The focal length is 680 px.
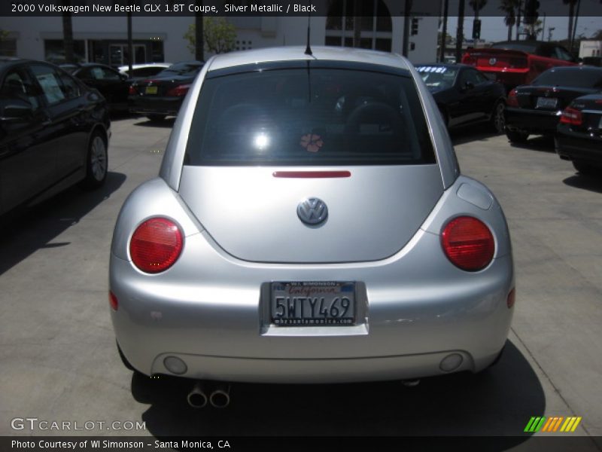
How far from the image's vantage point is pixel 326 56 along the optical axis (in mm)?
3707

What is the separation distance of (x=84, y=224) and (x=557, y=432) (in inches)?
187

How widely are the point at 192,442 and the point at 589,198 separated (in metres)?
6.15

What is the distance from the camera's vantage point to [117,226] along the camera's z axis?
3.05 metres

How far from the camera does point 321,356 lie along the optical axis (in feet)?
8.80

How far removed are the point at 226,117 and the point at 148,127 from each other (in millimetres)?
11306

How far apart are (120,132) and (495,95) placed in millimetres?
7387

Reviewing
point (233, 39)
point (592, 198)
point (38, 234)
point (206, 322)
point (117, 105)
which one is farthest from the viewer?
point (233, 39)

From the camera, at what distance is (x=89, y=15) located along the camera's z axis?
43.1 meters

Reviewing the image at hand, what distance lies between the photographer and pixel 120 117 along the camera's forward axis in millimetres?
16391

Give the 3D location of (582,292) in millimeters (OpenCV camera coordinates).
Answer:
(1995, 472, 4836)

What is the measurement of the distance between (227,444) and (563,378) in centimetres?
180

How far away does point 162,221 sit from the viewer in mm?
2873

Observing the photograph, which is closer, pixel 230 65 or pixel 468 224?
pixel 468 224

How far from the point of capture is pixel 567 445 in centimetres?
299

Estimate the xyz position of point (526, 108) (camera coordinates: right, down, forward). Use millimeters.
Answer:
(3699, -1921, 11211)

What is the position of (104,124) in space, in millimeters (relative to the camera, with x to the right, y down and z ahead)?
(-2300, -1188, 8016)

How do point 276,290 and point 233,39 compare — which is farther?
point 233,39

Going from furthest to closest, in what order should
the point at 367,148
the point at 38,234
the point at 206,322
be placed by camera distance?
the point at 38,234 → the point at 367,148 → the point at 206,322

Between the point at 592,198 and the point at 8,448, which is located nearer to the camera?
the point at 8,448

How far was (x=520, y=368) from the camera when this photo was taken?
3.69 metres

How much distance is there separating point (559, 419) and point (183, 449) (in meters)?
1.73

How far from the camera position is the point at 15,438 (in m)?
3.05
